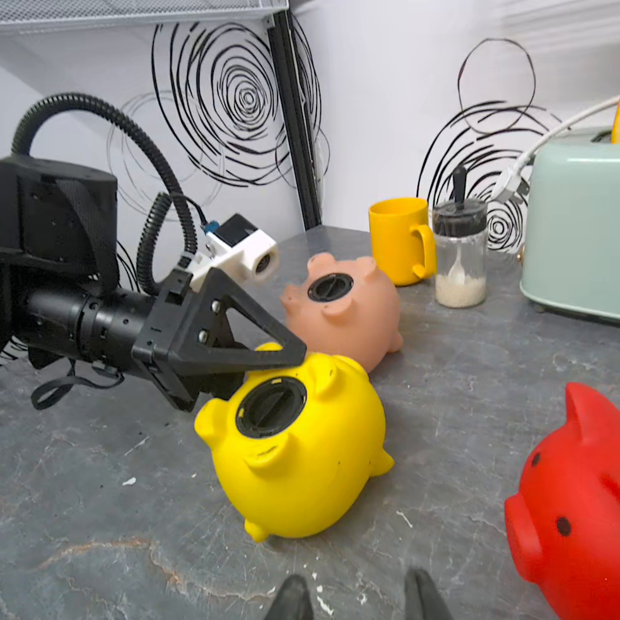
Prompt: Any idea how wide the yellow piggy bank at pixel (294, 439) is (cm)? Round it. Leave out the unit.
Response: 11

